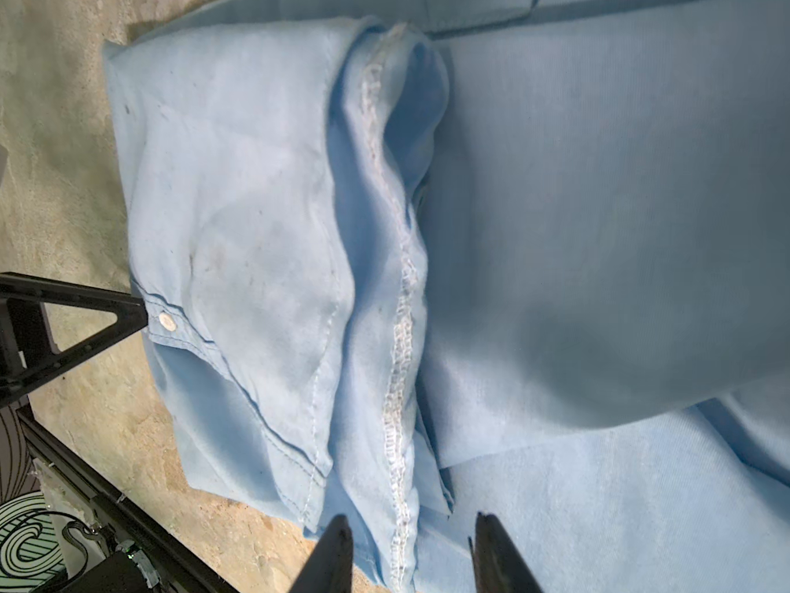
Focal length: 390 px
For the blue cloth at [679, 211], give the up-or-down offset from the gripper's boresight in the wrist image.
up by 64 millimeters
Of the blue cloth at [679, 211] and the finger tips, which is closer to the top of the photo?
the blue cloth at [679, 211]
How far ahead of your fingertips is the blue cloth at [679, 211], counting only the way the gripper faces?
41 millimeters
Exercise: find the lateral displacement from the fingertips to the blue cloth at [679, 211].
right by 73 millimeters
